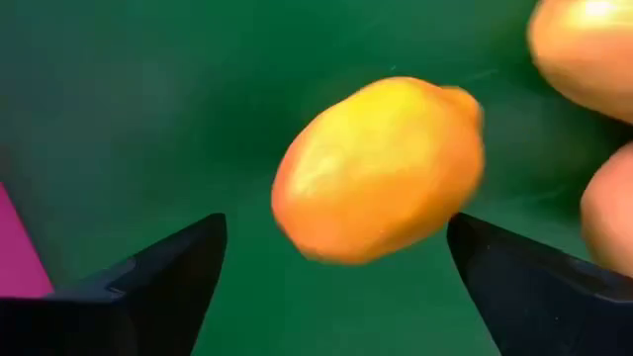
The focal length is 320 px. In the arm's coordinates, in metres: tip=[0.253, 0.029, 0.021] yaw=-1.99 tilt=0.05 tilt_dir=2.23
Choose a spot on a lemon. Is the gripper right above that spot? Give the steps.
Lemon: pixel (381, 168)
Spot straight below the gripper: (347, 232)
Error right in the image ~ 0.008 m
Error up in the image ~ 0.028 m
Image right, in the arm's axes = (cos(yaw), sin(yaw)) = (cos(-1.99), sin(-1.99)) = (-0.407, -0.913)
Image up, in the arm's axes = (-sin(yaw), cos(yaw)) = (0.913, -0.407)
Move = error right * image right + error up * image up = 0.008 * (-0.407, -0.913) + 0.028 * (0.913, -0.407) = (0.022, -0.019) m
Goal = tip + move = (0.253, 0.029) + (0.022, -0.019) = (0.275, 0.010) m
Distance to move = sqrt(0.022**2 + (-0.019)**2) = 0.029 m
Lined up (within 0.02 m)? 0.029 >= 0.02, so no
